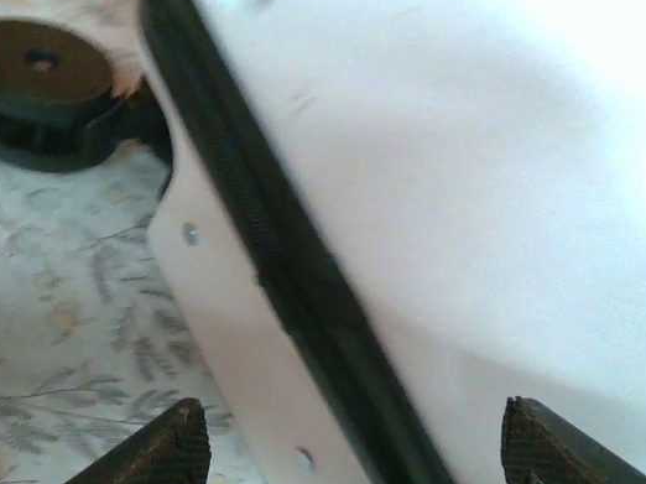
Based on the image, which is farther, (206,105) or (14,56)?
(14,56)

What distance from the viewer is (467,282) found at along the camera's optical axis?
129 millimetres

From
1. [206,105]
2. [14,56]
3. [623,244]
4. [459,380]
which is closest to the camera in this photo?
[623,244]

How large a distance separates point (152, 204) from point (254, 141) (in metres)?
0.127

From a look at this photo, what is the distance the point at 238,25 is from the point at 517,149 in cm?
9.5

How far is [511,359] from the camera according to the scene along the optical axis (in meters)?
0.124

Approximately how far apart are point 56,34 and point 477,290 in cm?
21.4

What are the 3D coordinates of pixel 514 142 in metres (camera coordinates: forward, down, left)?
(0.121, -0.025, -0.049)

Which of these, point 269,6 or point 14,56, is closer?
point 269,6

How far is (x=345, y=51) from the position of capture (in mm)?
138

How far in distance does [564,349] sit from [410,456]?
2.10 inches

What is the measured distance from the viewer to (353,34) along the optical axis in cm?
13.7

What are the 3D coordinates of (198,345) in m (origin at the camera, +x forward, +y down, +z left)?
(0.227, 0.049, 0.058)

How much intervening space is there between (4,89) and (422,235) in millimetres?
178

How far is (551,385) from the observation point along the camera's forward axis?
0.119 m

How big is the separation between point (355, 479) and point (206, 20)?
0.157m

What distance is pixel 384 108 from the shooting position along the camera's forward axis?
136 millimetres

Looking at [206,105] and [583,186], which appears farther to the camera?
[206,105]

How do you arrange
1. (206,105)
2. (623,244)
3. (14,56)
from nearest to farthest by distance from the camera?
(623,244) < (206,105) < (14,56)

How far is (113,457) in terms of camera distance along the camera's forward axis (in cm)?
6.9

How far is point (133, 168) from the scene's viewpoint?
0.872 ft

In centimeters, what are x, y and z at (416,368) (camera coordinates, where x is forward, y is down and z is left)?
(13.8, 3.7, -2.7)

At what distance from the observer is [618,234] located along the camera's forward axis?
0.111m
